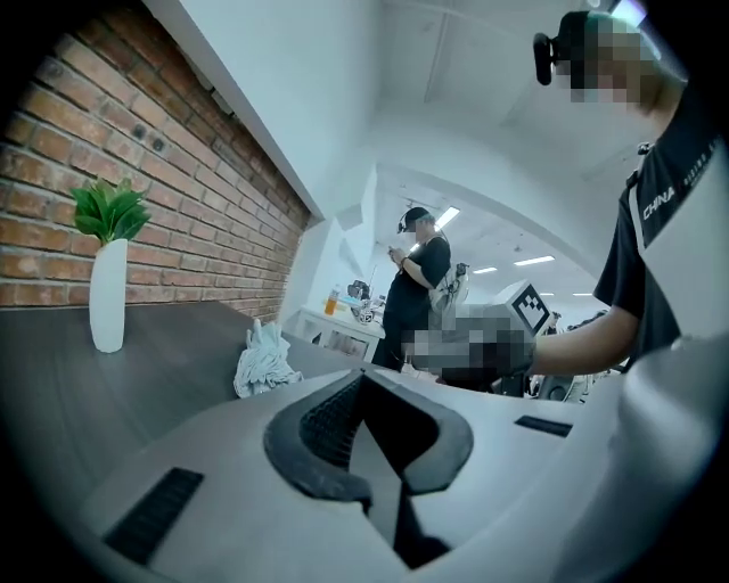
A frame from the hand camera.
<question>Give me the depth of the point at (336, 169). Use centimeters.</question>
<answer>Estimated at 110.9cm.</answer>
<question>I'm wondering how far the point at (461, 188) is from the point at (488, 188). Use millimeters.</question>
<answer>It comes to 273mm.</answer>
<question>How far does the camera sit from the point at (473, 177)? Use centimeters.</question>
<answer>Roughly 127.7cm from the viewpoint.</answer>
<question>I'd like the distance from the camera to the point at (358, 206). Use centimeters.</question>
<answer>That's 127.2cm.</answer>
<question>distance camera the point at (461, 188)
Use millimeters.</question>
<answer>That's 1319mm.</answer>
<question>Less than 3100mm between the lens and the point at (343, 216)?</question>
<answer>yes</answer>
